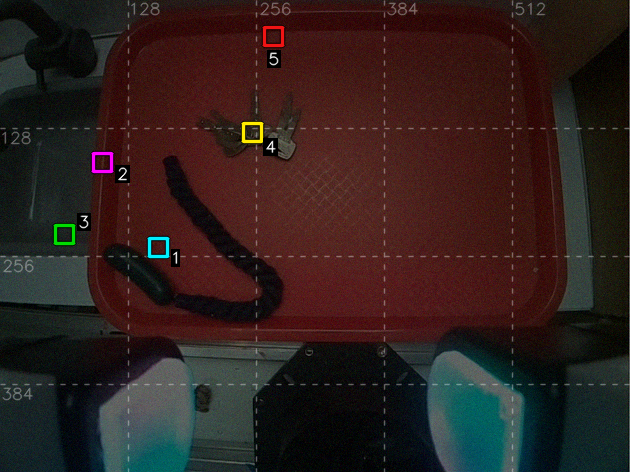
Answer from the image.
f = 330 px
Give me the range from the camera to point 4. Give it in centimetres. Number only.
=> 29.5
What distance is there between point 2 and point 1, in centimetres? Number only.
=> 9.6
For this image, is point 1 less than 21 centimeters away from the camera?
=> no
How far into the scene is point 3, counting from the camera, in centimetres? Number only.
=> 32.6
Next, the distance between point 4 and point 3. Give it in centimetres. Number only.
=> 22.5
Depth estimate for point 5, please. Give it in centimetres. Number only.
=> 30.6
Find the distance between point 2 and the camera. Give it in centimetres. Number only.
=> 29.5
